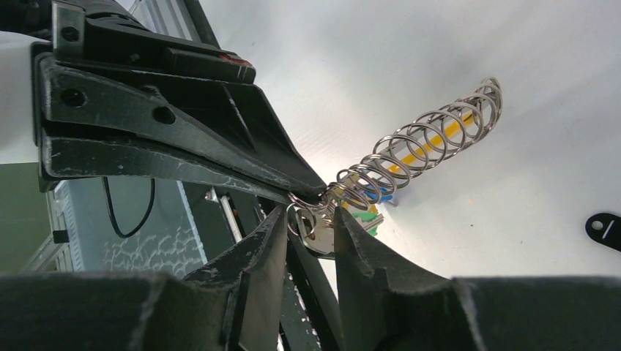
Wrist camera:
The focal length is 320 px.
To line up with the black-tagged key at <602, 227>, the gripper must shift right.
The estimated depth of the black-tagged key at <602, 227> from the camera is 0.218m.
